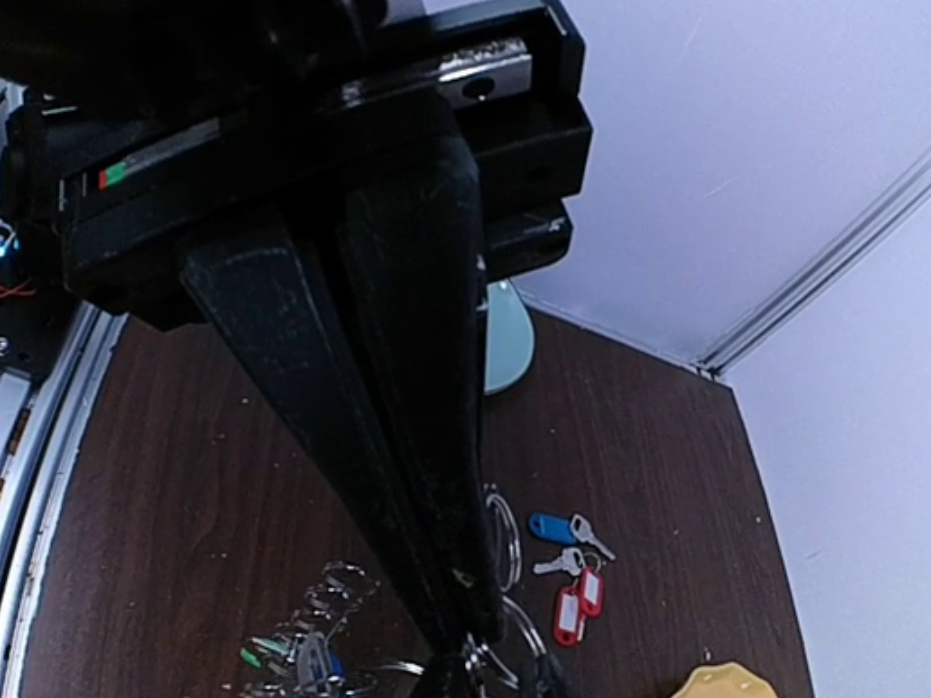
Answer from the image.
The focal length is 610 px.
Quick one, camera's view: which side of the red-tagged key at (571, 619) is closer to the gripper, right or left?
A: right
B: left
B

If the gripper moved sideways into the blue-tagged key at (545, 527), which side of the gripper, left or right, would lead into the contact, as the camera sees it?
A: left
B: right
B

